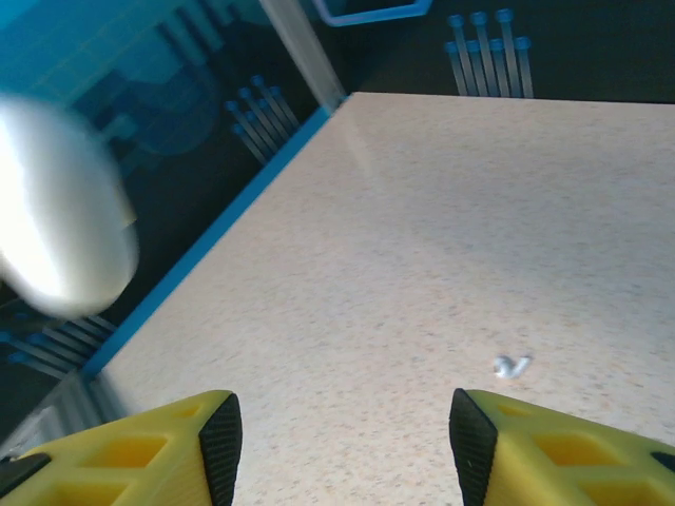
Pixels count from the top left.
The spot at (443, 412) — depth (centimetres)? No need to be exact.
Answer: around 39 cm
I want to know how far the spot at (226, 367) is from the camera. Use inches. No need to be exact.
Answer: around 22 in
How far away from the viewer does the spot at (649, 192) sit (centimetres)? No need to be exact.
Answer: around 43 cm
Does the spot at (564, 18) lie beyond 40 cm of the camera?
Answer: yes
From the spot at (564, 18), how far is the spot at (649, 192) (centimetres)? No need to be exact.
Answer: around 23 cm
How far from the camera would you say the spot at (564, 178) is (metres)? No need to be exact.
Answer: around 0.49 m
